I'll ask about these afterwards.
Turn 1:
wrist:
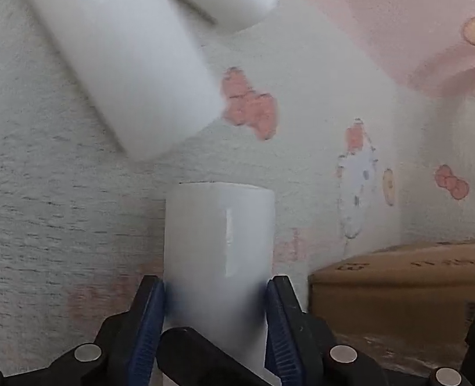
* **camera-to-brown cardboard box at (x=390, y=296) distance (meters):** 0.214
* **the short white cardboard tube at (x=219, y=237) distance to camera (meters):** 0.118
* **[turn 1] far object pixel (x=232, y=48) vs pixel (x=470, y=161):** pixel (x=470, y=161)
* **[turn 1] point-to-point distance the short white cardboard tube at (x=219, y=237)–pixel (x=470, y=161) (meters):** 0.491
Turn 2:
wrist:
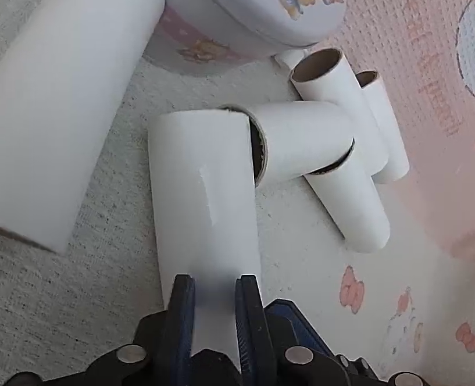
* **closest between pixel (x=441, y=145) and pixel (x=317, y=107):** pixel (x=317, y=107)
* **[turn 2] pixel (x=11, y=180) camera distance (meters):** 0.073
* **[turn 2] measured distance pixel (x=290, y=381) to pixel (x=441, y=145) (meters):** 0.447
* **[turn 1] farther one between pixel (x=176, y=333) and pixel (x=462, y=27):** pixel (x=462, y=27)
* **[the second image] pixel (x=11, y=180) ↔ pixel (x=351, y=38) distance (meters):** 0.295
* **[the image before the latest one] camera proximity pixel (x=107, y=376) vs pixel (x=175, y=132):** pixel (x=107, y=376)
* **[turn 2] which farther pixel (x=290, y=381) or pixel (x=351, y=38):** pixel (x=351, y=38)
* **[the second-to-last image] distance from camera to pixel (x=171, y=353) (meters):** 0.110
